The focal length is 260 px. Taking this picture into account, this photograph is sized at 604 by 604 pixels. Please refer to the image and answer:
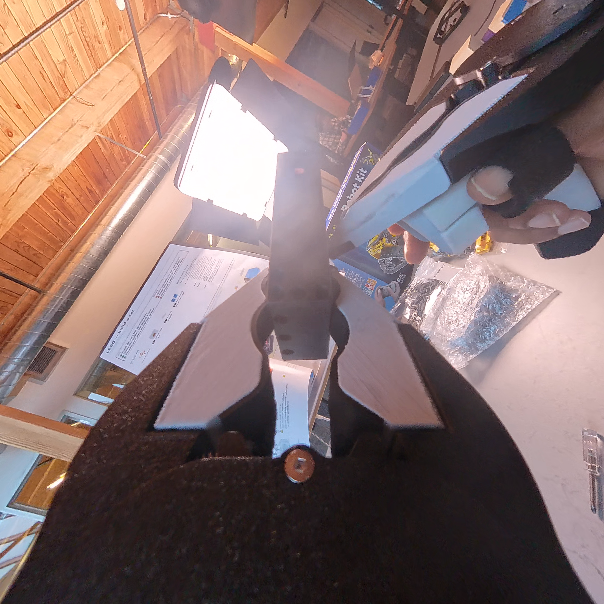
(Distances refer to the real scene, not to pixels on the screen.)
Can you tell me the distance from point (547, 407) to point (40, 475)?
5213mm

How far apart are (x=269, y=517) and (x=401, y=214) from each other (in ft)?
0.397

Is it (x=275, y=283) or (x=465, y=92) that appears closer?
(x=275, y=283)

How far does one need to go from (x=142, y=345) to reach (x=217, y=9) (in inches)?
182.33

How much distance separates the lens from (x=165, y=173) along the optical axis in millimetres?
3260

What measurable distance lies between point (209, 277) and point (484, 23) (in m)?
0.927

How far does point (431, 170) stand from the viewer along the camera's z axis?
10.8 cm

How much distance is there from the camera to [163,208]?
357.5cm

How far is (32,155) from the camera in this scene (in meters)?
2.474

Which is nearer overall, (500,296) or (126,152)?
(500,296)

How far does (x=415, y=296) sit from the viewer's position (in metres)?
0.520

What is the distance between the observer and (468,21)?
756 millimetres

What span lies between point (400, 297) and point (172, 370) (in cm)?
55.4

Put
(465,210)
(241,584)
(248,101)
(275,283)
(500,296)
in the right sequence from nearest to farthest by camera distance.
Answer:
(241,584), (275,283), (465,210), (500,296), (248,101)

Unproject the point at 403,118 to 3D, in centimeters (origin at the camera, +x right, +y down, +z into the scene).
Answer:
(112.6, -201.8, 285.8)

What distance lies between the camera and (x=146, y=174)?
311.6 cm

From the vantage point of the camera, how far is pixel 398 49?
3.225 metres

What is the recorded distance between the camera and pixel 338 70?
461.9 centimetres

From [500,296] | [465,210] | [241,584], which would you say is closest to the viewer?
[241,584]

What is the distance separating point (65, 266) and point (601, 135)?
3.718 meters

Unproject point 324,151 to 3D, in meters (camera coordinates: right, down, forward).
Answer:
(0.109, -0.727, 1.264)

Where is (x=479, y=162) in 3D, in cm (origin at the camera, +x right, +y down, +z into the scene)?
(7.3, -5.7, 10.6)

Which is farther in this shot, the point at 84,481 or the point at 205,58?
the point at 205,58
